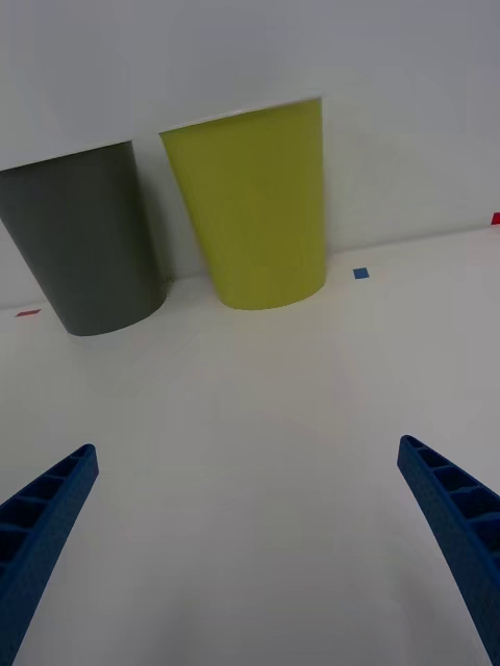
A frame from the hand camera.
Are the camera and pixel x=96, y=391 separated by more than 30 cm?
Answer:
yes
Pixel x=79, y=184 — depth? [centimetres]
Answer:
about 46.9 cm
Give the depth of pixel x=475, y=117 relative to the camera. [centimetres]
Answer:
about 55.5 cm
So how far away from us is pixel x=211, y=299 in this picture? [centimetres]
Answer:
about 59.8 cm
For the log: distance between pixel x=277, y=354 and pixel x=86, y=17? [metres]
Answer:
about 0.507 m
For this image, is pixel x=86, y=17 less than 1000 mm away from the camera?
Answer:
yes
